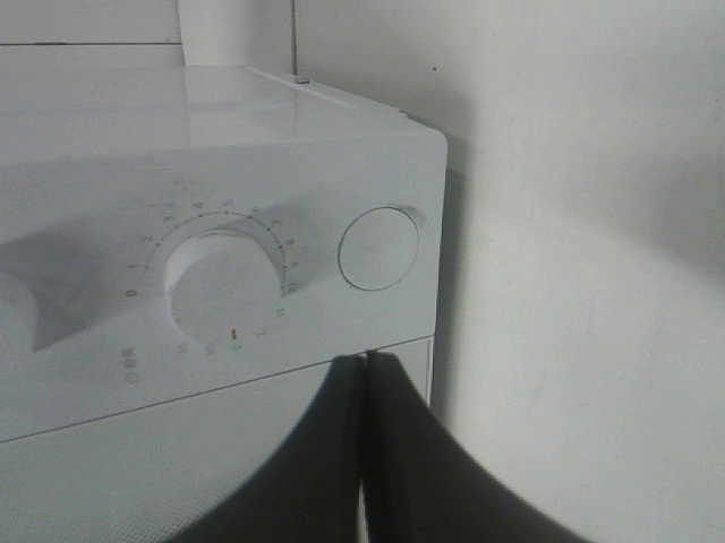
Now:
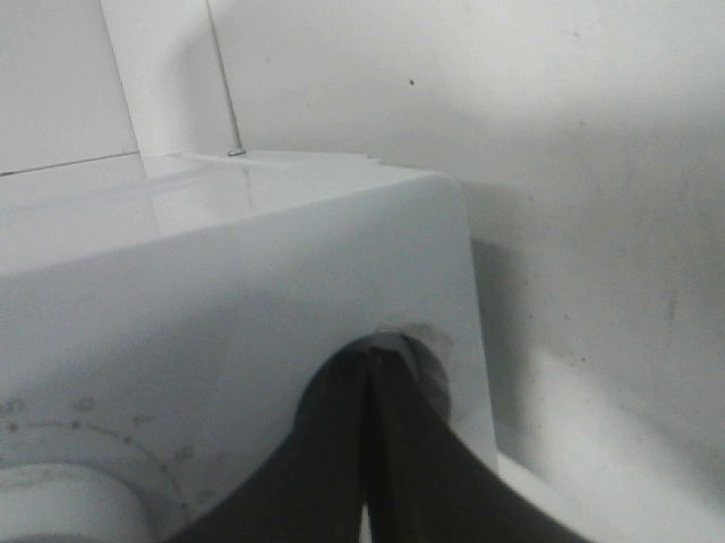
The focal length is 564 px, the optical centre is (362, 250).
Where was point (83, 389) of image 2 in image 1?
[259, 203]
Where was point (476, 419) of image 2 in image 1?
[430, 262]
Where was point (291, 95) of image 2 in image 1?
[349, 46]
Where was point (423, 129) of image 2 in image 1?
[433, 98]
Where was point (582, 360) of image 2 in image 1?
[490, 240]
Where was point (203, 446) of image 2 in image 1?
[301, 241]
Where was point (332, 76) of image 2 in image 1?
[382, 45]
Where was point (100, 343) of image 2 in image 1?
[269, 184]
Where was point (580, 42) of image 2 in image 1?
[515, 78]
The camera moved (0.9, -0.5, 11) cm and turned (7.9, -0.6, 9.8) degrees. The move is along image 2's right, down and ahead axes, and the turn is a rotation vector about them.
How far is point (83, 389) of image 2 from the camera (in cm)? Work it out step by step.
Same point in image 1: (259, 203)
Lens distortion: small
With the camera's turn undone = (259, 203) rotated by (-7.9, 0.6, -9.8) degrees = (265, 298)
Disparity in x = 265 − 83 = 182 px
Pixels from centre = 265 − 362 = -97 px
Depth = (focal length × move right − pixels from centre × move ahead) ÷ disparity = (564 × 0.9 − (-97) × 11) ÷ 182 = (507.6 − (-1067)) ÷ 182 = 1574.6 ÷ 182 = 8.7 cm
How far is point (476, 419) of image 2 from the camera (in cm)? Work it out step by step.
Same point in image 1: (430, 262)
Lens distortion: small
With the camera's turn undone = (430, 262) rotated by (-7.9, 0.6, -9.8) degrees = (445, 328)
Disparity in y = 328 − 419 = -91 px
Pixels from centre = 328 − 250 = 78 px
Depth = (focal length × move down − pixels from centre × move ahead) ÷ disparity = (564 × (-0.5) − 78 × 11) ÷ (-91) = (-282 − 858) ÷ (-91) = -1140 ÷ (-91) = 12.5 cm
